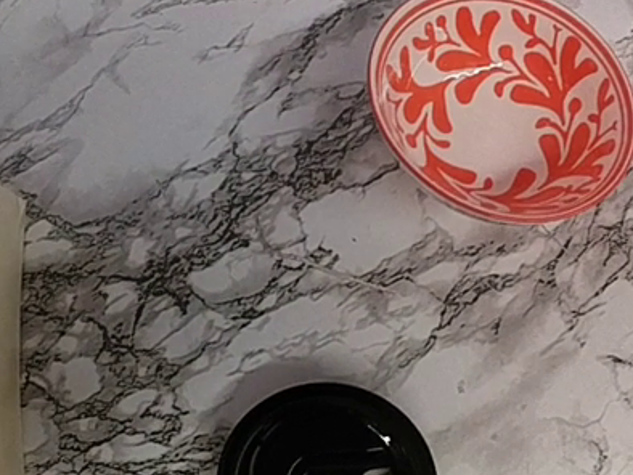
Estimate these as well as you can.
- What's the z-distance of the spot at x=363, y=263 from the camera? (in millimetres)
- 247 mm.
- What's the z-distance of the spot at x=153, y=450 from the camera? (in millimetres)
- 228 mm.
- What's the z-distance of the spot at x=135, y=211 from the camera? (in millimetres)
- 260 mm.
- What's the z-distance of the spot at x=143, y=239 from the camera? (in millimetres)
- 255 mm.
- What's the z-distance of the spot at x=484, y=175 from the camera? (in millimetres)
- 239 mm.
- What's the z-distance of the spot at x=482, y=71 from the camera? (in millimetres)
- 250 mm.
